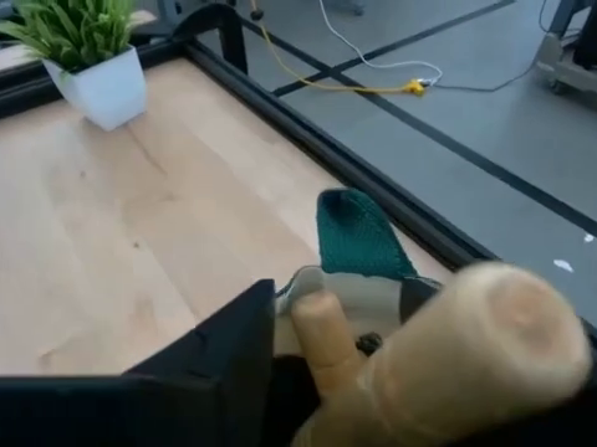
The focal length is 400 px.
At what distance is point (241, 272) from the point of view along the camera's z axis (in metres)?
0.286

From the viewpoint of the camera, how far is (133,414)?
3.5 centimetres

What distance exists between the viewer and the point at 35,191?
352mm

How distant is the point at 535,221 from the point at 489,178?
0.256 meters

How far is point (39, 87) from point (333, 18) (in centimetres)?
263.6

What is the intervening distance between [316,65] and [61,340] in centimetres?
225.6

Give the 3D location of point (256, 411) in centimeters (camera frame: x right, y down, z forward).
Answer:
(-0.9, 3.9, 8.2)

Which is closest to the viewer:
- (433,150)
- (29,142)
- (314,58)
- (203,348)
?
(203,348)

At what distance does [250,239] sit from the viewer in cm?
30.7

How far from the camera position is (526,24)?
2.510m

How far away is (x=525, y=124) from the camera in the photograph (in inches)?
71.60

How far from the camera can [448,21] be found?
2597 mm

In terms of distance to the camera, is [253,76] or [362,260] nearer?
[362,260]

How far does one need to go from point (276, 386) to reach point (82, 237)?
26.2 cm

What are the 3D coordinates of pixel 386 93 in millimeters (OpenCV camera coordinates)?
(446, -661, 2043)

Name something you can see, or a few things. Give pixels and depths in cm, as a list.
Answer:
- black frame rail (263, 107): 41.0 cm
- thinner wooden handle (319, 329): 10.7 cm

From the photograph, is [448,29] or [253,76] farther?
[448,29]

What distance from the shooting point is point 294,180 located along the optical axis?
0.348 m
